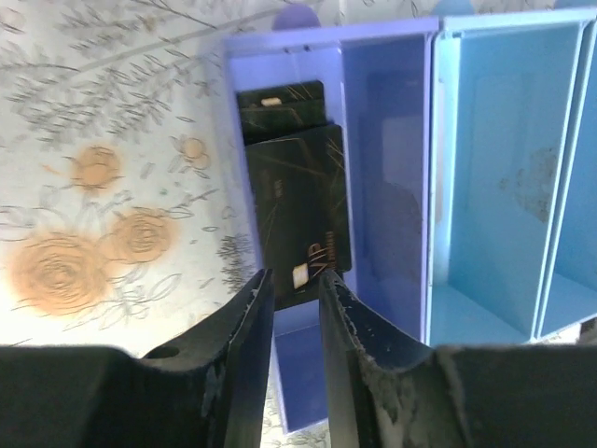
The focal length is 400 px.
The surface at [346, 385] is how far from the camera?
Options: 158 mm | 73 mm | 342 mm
73 mm
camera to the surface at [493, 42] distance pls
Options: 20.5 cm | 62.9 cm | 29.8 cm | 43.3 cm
20.5 cm
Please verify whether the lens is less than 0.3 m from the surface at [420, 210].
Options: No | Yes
Yes
